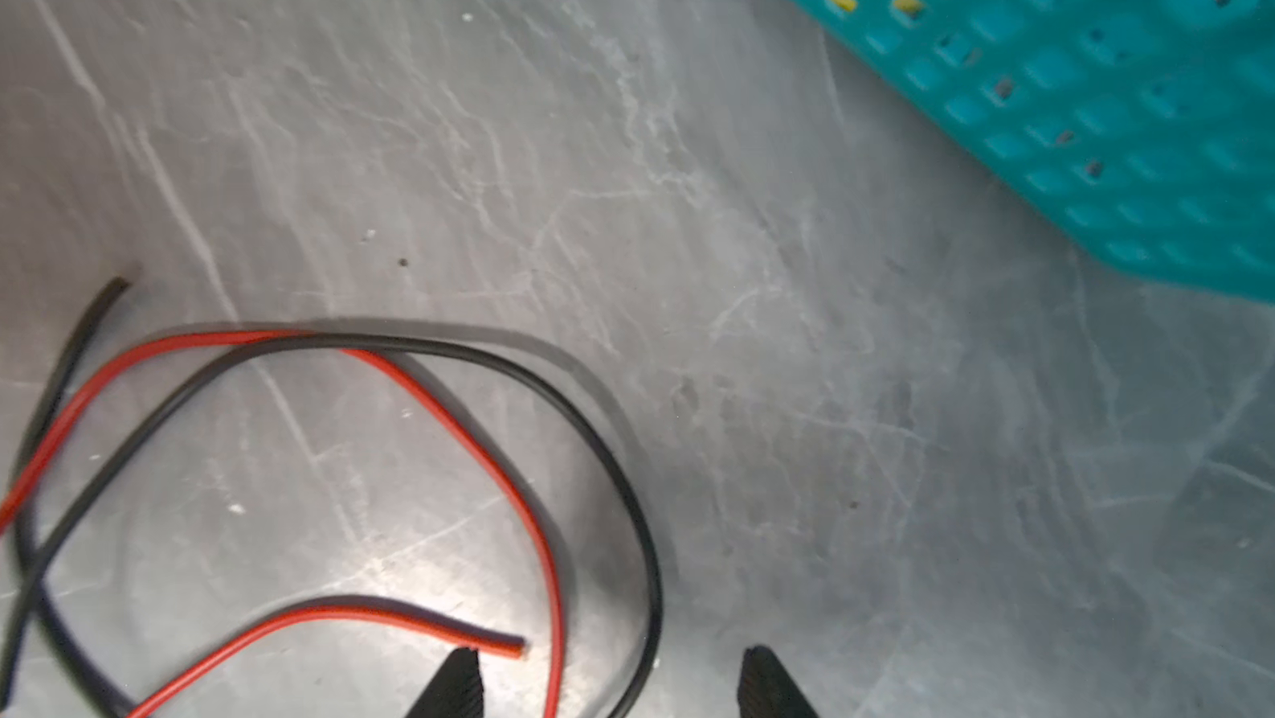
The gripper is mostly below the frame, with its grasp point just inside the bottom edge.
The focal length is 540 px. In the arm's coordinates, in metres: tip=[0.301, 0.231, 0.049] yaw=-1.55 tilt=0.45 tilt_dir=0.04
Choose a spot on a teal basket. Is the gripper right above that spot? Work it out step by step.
Teal basket: at (1160, 55)
Going straight down, the gripper lands at: (626, 592)
Error right in the image ≈ 0.067 m
Error up in the image ≈ 0.089 m
Image right, in the arm's axes = (cos(yaw), sin(yaw)) = (cos(-1.55), sin(-1.55)) = (0.021, -1.000)
Image up, in the arm's axes = (-sin(yaw), cos(yaw)) = (1.000, 0.021)
Move = error right × image right + error up × image up = 0.067 × (0.021, -1.000) + 0.089 × (1.000, 0.021) = (0.090, -0.065) m
Target = tip + move = (0.301, 0.231) + (0.090, -0.065) = (0.391, 0.166) m
Length of the move = √(0.090² + (-0.065)²) = 0.111 m
Lined up (within 0.02 m)? 0.111 ≥ 0.02, so no
